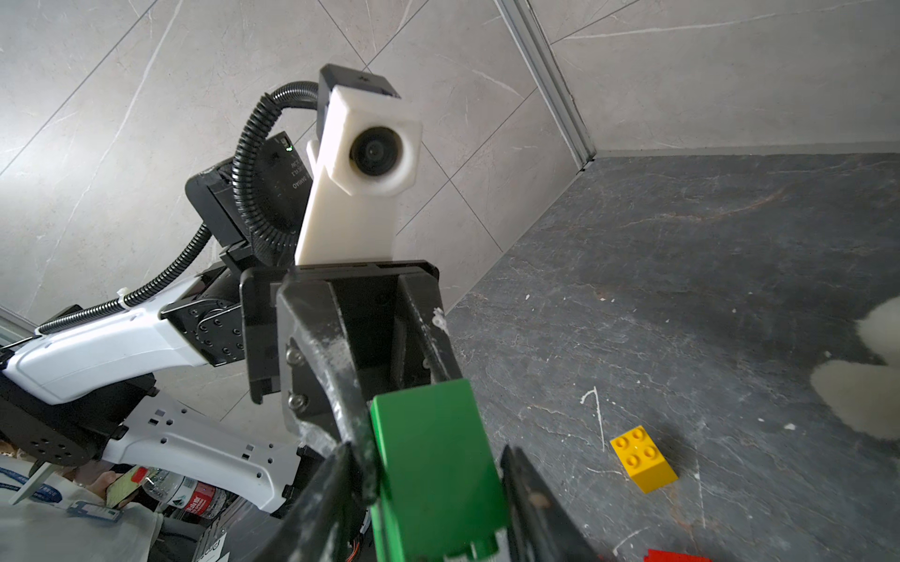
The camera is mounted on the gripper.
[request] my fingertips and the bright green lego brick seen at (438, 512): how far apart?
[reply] About 1.6 centimeters straight-line.
